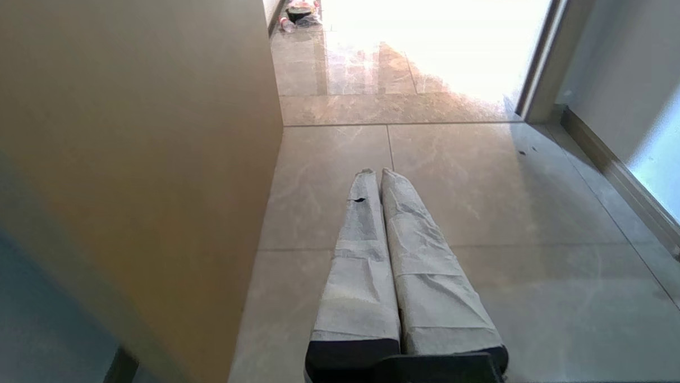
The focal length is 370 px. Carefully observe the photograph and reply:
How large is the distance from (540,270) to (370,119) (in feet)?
2.75

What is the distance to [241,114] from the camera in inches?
35.51

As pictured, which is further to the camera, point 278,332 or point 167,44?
point 278,332

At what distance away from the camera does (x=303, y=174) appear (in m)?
1.23

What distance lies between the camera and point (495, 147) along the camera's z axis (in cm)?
130.9

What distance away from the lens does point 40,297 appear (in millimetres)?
560

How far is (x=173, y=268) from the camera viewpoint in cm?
53.7

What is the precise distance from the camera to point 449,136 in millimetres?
1373

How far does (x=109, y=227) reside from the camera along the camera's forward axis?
0.40 metres

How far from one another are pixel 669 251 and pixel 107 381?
134.6 cm

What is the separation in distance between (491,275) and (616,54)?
0.83 m

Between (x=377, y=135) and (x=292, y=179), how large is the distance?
391 mm

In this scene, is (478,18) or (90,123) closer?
(90,123)

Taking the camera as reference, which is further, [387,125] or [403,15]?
[403,15]

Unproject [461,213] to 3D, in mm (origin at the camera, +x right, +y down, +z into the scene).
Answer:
(360, 64, 1073)

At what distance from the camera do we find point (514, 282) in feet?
2.91

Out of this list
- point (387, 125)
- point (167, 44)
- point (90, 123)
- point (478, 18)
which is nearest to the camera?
point (90, 123)

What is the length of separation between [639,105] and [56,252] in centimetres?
137.5

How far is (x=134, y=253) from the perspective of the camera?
1.462ft

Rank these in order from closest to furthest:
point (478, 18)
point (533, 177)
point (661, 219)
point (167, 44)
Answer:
point (167, 44), point (661, 219), point (533, 177), point (478, 18)

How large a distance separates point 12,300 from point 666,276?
4.354 feet

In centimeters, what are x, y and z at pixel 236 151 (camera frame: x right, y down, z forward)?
(-23.7, -9.2, 85.0)

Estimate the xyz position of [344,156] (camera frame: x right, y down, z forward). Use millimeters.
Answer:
(19, -121, 1297)
